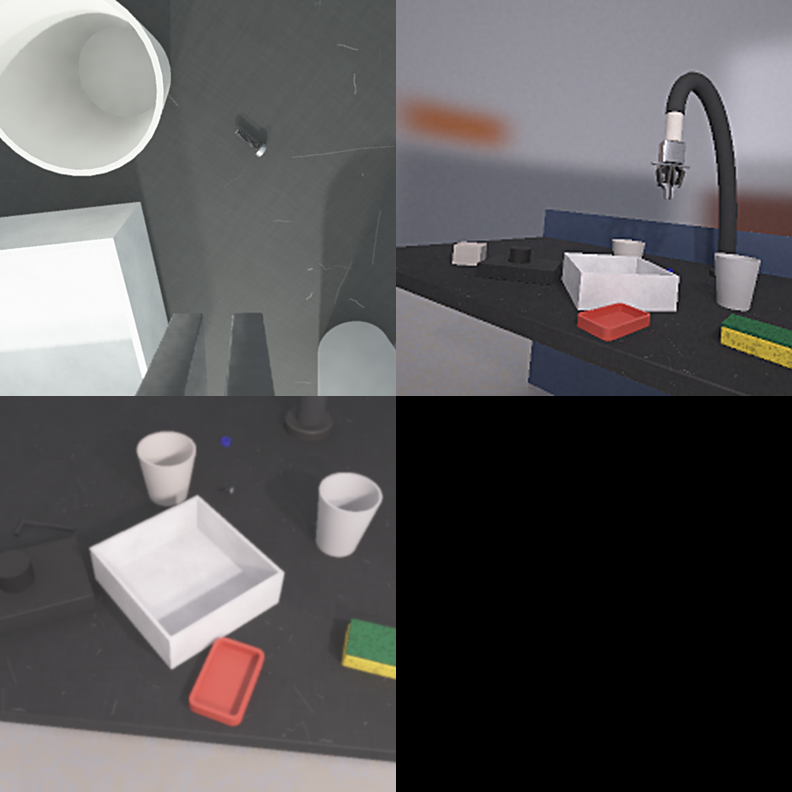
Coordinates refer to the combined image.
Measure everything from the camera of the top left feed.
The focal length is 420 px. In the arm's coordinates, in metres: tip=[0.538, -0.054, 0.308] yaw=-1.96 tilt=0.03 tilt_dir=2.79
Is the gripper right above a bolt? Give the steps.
Bolt: at (252, 143)
Going straight down, the gripper lands at: (246, 147)
Error right in the image ≈ 0.004 m
Error up in the image ≈ 0.004 m
Image right, in the arm's axes = (cos(yaw), sin(yaw)) = (cos(-1.96), sin(-1.96)) = (-0.379, -0.925)
Image up, in the arm's axes = (-sin(yaw), cos(yaw)) = (0.925, -0.379)
Move = error right × image right + error up × image up = 0.004 × (-0.379, -0.925) + 0.004 × (0.925, -0.379) = (0.002, -0.005) m
Target = tip + move = (0.538, -0.054) + (0.002, -0.005) = (0.540, -0.059) m
Length of the move = √(0.002² + (-0.005)²) = 0.005 m
Lined up (within 0.02 m)? 0.005 < 0.02, so yes
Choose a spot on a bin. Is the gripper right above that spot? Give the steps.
Bin: at (75, 303)
Going straight down, the gripper lands at: (246, 147)
Error right in the image ≈ -0.140 m
Error up in the image ≈ -0.127 m
Image right, in the arm's axes = (cos(yaw), sin(yaw)) = (cos(-1.96), sin(-1.96)) = (-0.379, -0.925)
Image up, in the arm's axes = (-sin(yaw), cos(yaw)) = (0.925, -0.379)
Move = error right × image right + error up × image up = -0.140 × (-0.379, -0.925) + (-0.127) × (0.925, -0.379) = (-0.064, 0.178) m
Target = tip + move = (0.538, -0.054) + (-0.064, 0.178) = (0.474, 0.124) m
Length of the move = √((-0.064)² + 0.178²) = 0.189 m
Lined up (within 0.02 m)? 0.189 ≥ 0.02, so no
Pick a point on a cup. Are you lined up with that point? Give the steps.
Cup: at (76, 83)
Going straight down, the gripper lands at: (246, 147)
Error right in the image ≈ -0.111 m
Error up in the image ≈ 0.045 m
Image right, in the arm's axes = (cos(yaw), sin(yaw)) = (cos(-1.96), sin(-1.96)) = (-0.379, -0.925)
Image up, in the arm's axes = (-sin(yaw), cos(yaw)) = (0.925, -0.379)
Move = error right × image right + error up × image up = -0.111 × (-0.379, -0.925) + 0.045 × (0.925, -0.379) = (0.084, 0.086) m
Target = tip + move = (0.538, -0.054) + (0.084, 0.086) = (0.622, 0.032) m
Length of the move = √(0.084² + 0.086²) = 0.120 m
Lined up (within 0.02 m)? 0.120 ≥ 0.02, so no
